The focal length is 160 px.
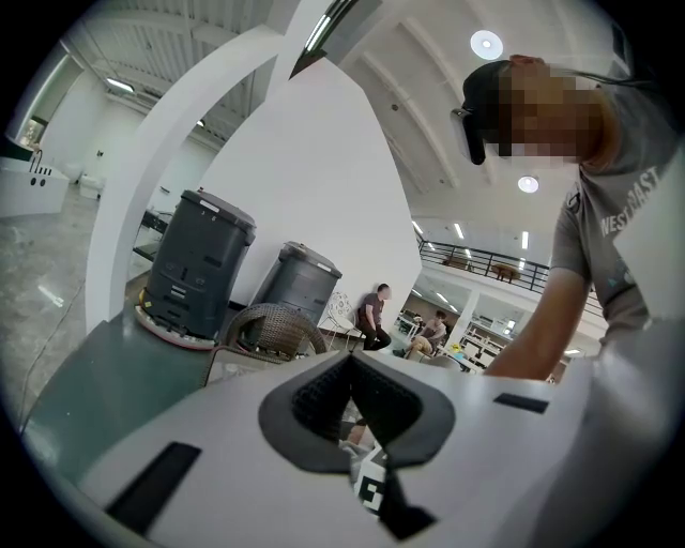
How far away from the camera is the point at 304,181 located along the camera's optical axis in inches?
67.55

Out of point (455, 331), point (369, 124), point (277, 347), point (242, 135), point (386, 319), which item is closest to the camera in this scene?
point (277, 347)

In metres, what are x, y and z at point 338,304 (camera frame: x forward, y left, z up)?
(2.293, 0.074, -0.458)

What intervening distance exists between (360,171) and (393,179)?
0.681 metres

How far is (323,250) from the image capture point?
6.823ft

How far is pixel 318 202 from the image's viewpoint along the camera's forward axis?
73.41 inches

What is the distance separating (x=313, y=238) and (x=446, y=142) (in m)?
5.328

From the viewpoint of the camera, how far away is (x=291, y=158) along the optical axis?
5.139 feet

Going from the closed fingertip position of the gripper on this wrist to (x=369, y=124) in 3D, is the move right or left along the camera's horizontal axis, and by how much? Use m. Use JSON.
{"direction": "right", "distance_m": 0.373}

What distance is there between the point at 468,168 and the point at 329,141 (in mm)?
5222

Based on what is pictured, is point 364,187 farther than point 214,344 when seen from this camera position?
Yes

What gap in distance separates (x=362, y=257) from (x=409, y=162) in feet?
17.161

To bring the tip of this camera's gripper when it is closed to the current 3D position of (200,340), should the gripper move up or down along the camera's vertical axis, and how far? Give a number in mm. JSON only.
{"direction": "down", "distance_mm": 445}

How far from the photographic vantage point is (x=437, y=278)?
4911 mm

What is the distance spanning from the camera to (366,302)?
2558 millimetres

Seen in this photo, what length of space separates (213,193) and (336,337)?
266.0 centimetres

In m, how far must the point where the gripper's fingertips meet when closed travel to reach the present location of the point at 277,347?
0.949

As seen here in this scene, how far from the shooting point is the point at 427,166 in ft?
15.971

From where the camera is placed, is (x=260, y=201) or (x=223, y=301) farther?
(x=260, y=201)

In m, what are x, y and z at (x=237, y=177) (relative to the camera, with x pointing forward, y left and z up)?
(1.354, 1.105, 0.991)

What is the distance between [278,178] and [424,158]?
555.6cm

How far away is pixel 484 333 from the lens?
3.863 m

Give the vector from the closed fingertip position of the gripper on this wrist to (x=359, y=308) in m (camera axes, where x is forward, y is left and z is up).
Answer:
(2.531, -0.243, -0.548)

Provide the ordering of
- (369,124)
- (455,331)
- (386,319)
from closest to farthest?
(369,124)
(386,319)
(455,331)

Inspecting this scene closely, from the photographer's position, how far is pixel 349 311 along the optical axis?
2.552 m

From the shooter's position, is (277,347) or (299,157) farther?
(299,157)

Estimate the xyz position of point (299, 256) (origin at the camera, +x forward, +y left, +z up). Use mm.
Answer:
(1218, 345, 126)
